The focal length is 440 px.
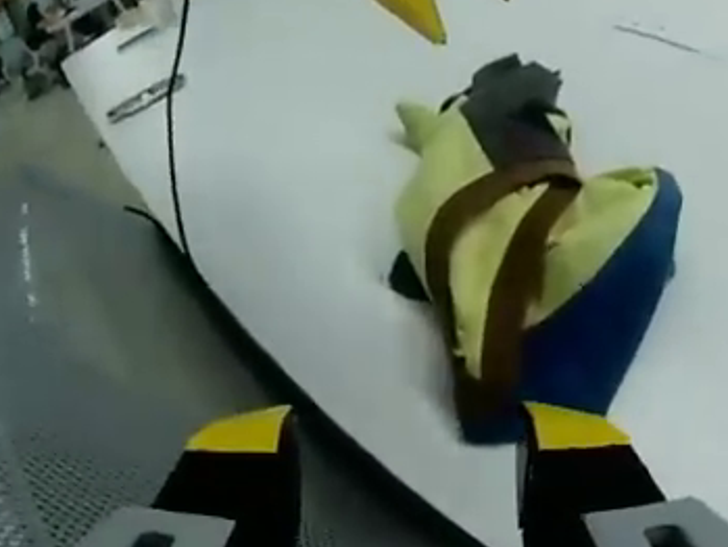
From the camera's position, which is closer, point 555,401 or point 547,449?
point 547,449

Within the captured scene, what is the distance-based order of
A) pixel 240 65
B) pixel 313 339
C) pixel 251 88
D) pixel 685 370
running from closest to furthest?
pixel 685 370 < pixel 313 339 < pixel 251 88 < pixel 240 65

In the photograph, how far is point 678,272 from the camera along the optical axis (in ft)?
0.735

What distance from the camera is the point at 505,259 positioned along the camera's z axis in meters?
0.212

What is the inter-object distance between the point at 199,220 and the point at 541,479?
0.353 m

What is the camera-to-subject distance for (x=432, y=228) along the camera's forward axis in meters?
0.240

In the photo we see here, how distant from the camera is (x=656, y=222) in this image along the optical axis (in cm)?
19.1

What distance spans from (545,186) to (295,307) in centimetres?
17.0

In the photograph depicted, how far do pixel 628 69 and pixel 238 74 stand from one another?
0.515 meters

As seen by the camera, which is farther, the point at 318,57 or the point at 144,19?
the point at 144,19

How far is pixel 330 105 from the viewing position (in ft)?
1.450

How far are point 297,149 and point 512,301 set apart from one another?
27.1cm

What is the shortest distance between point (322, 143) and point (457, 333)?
0.829 ft

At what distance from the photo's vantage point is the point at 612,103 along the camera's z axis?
1.127 feet

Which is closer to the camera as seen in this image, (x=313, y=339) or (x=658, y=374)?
(x=658, y=374)

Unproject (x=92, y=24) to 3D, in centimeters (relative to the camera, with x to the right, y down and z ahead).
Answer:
(-348.5, -290.5, 407.3)

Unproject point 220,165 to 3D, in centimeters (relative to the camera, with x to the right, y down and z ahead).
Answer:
(-14.5, -10.3, 41.5)

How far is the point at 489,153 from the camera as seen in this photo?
0.251 metres

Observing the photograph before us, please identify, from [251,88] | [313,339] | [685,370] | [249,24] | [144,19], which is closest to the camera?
[685,370]

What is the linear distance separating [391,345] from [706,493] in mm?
191

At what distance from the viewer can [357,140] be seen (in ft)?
1.268

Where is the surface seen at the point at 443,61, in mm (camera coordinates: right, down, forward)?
(88, -242, 459)

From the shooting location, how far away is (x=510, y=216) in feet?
0.743
